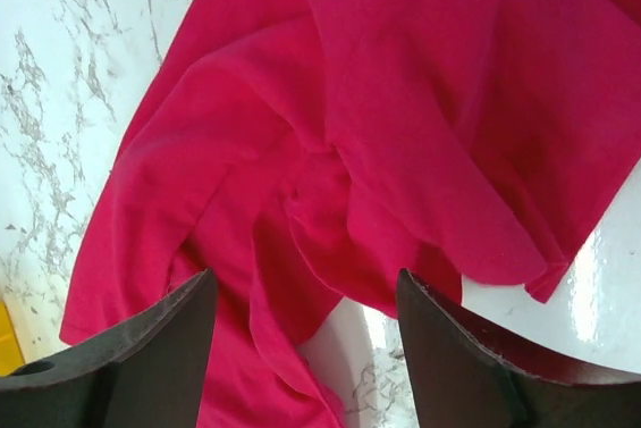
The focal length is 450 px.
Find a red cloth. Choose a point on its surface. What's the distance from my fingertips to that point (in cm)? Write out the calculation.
Where the fingertips would meet: at (305, 283), depth ~ 14.9 cm
Red cloth: at (541, 55), depth ~ 20.4 cm
Ahead = object depth - fingertip depth = 20.4 - 14.9 = 5.5 cm
Right of the fingertips ~ 10.9 cm
Down from the fingertips ~ -9.8 cm
Distance = sqrt(ahead**2 + right**2 + down**2) = sqrt(5.5**2 + 10.9**2 + (-9.8)**2) = 15.7 cm
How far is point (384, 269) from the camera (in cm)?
25.3
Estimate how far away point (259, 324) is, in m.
0.281
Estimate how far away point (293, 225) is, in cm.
25.6
